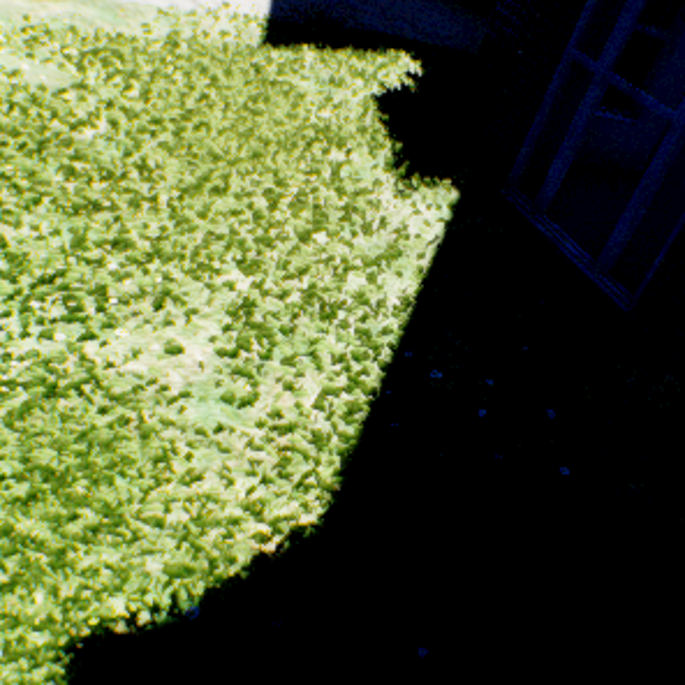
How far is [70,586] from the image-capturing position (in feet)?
14.5

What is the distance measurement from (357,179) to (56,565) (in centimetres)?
588

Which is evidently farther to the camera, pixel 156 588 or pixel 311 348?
pixel 311 348

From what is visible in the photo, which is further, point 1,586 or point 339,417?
point 339,417

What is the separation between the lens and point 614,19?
8.83 metres

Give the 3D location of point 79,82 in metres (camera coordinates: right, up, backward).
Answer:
(-3.11, 3.13, -9.25)

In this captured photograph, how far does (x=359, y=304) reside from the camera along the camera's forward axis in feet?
22.7

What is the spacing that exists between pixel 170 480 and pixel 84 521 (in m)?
0.59

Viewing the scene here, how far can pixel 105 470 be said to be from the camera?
198 inches

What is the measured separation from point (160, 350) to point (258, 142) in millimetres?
4140

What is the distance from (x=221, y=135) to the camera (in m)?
9.24

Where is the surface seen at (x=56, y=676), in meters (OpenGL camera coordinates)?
(-1.44, -1.71, -3.97)

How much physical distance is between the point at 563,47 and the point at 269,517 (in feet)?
20.6

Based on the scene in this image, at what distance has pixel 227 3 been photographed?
12853 mm

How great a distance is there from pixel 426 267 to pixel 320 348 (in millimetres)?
2029

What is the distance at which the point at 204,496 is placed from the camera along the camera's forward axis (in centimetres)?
498

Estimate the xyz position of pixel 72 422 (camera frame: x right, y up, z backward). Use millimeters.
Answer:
(-1835, -554, -5337)

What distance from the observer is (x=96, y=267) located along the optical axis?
6722mm

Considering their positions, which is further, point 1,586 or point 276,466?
point 276,466

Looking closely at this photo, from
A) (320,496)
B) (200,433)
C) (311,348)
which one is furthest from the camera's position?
(311,348)

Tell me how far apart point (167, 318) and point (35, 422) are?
1445mm

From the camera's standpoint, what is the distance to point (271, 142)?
9.45 meters

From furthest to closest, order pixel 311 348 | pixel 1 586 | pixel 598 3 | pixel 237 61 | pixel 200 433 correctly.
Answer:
pixel 237 61, pixel 598 3, pixel 311 348, pixel 200 433, pixel 1 586
